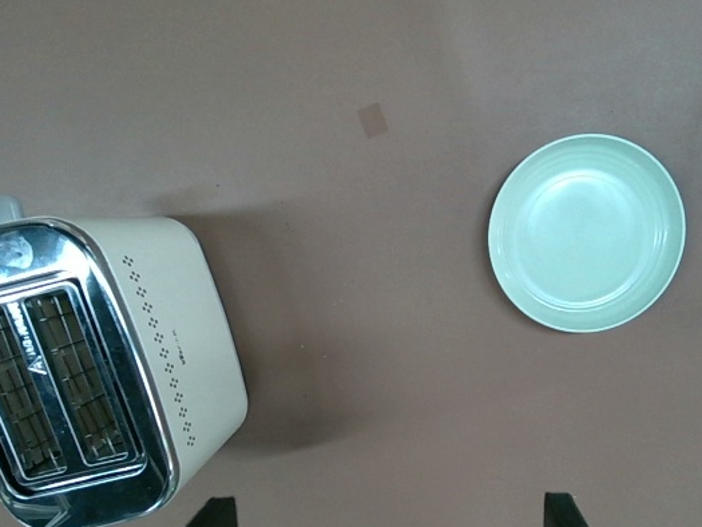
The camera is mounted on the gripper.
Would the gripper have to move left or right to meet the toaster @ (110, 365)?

Left.

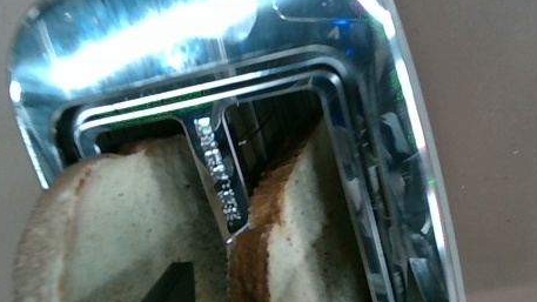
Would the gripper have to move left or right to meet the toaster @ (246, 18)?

Left.

